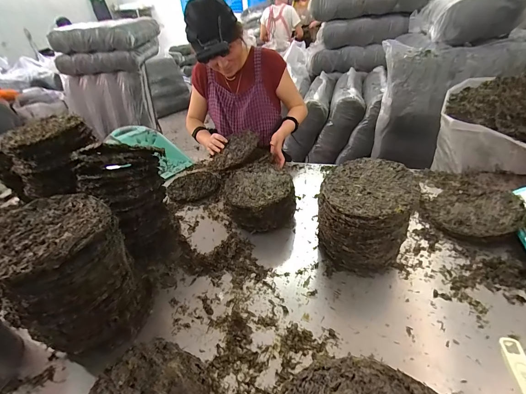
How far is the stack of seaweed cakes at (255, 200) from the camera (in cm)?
82.8
